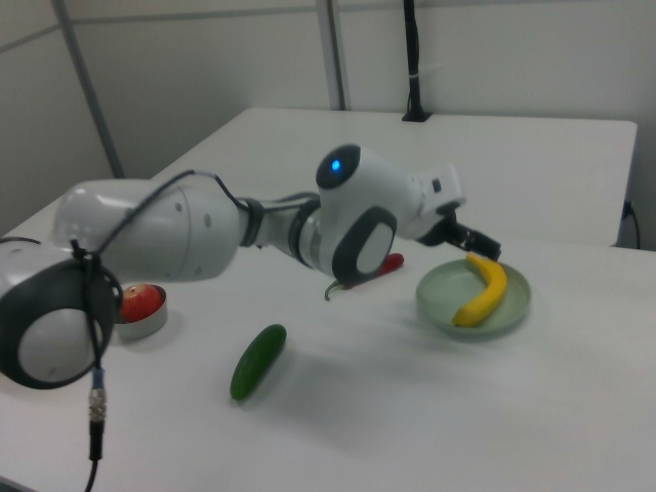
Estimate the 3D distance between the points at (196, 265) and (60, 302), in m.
0.151
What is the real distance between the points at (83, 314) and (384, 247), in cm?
39.7
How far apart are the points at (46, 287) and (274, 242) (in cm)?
37.5
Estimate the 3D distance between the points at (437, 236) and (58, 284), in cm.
53.8
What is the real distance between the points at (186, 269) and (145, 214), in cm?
7.1
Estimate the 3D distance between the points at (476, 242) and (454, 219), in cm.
4.5
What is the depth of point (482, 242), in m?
0.913
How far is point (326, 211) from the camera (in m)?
0.791
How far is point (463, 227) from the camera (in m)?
0.947
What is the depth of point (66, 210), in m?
0.595
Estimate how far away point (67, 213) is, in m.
0.592
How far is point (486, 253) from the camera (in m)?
0.922
